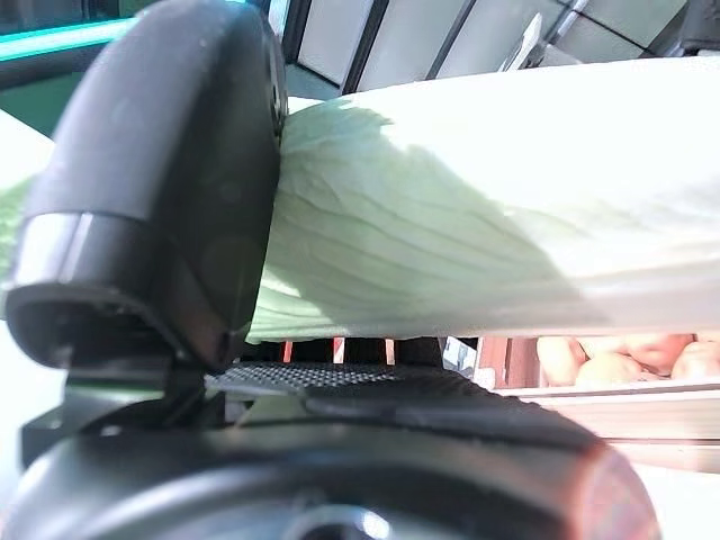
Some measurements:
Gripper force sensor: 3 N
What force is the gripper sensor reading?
3 N
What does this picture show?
A close-up of a black gripper against a large pale green, veined object that looks like a leafy vegetable, with some round, peach-coloured items in the background.
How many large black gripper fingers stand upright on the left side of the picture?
One
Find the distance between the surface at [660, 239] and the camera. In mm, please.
Around 72mm.
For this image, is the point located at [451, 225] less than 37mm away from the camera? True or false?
false
